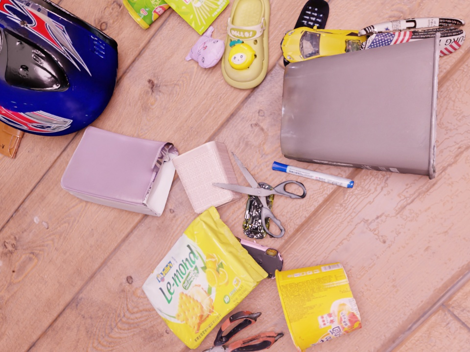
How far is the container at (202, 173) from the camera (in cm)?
83.3
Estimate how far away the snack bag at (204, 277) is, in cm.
81.7
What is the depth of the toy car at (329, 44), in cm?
78.1
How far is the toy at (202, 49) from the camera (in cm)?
85.7
